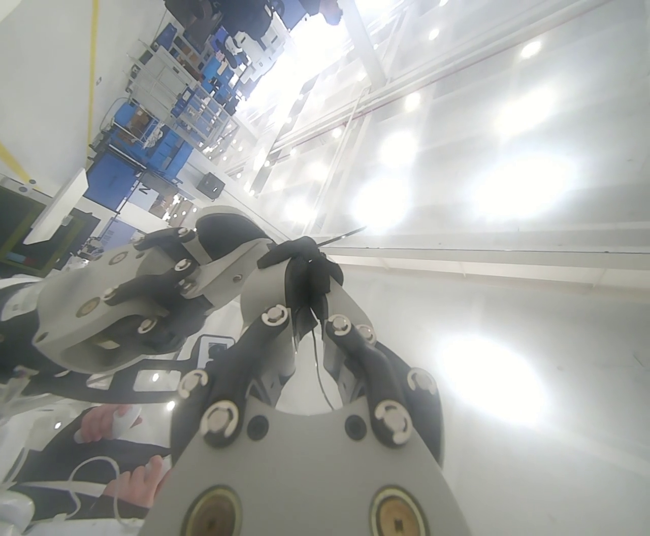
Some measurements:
Q: Now find how far pixel 546,350 is from pixel 445,18. Use meters.
A: I'd say 12.77 metres.
Q: Checking: how far is pixel 445,18 from my camera right now? Use meters.
A: Approximately 9.27 metres.
Q: Depth reading at pixel 578,206? Use meters.
A: About 5.40 metres.
Q: Depth reading at pixel 285,165? Use meters.
A: 11.24 metres or so.
Q: distance camera pixel 546,350
Use meters.
A: Roughly 5.25 metres from the viewpoint.
Q: How much deeper does pixel 242,141 sit in the image than pixel 229,178? Use meters.
A: Something like 3.32 metres.
